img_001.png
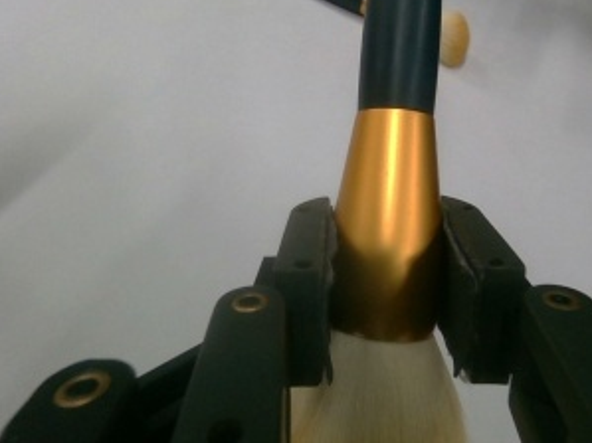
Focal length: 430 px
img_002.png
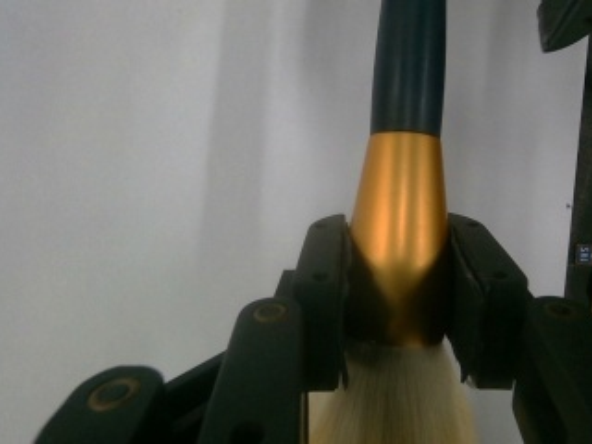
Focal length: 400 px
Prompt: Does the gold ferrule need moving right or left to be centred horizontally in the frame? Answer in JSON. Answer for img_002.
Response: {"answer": "left"}

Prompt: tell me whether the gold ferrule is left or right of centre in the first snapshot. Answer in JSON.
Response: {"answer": "right"}

